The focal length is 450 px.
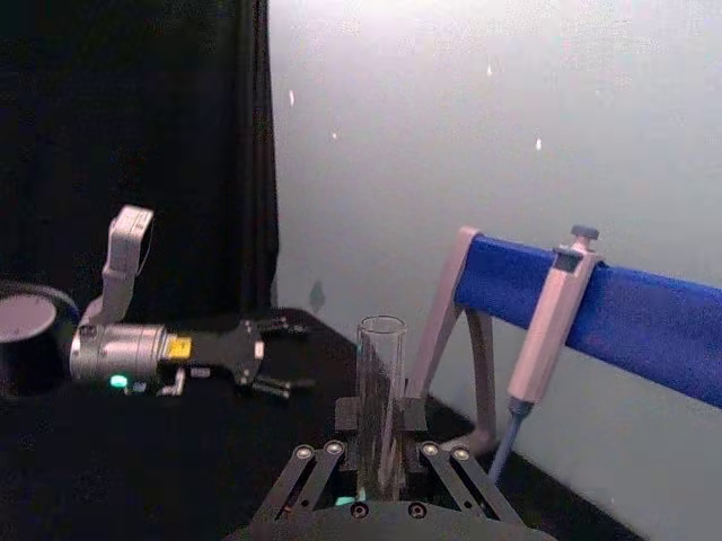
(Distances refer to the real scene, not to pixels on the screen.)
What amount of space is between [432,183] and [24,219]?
2.592 ft

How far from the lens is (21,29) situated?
0.797 metres

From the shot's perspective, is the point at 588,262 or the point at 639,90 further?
the point at 639,90

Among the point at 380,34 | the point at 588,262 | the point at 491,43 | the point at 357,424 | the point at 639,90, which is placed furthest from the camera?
the point at 380,34

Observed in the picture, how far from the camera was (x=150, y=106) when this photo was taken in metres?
0.919

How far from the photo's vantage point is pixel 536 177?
0.484 m

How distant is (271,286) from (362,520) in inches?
40.92

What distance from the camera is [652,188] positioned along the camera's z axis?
39.0cm

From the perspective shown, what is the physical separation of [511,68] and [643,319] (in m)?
0.326

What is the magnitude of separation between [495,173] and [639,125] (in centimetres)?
16.1

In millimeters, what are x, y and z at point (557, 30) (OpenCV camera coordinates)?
(201, -242, 444)

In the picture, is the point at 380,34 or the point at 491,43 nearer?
the point at 491,43

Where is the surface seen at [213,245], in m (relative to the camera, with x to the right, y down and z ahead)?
(-0.340, -0.060, 1.042)

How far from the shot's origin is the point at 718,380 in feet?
0.854

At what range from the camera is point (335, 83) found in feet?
2.600

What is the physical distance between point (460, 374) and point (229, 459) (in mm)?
315

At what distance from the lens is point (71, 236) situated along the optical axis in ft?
2.950

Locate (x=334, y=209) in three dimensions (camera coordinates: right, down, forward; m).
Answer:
(-0.045, -0.117, 0.842)

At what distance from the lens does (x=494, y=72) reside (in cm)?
51.2

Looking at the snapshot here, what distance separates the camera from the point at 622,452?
43.4 centimetres

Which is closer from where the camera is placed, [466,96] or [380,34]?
[466,96]

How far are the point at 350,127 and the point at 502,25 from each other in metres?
0.328

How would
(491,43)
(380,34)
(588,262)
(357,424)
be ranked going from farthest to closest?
(380,34) → (491,43) → (588,262) → (357,424)
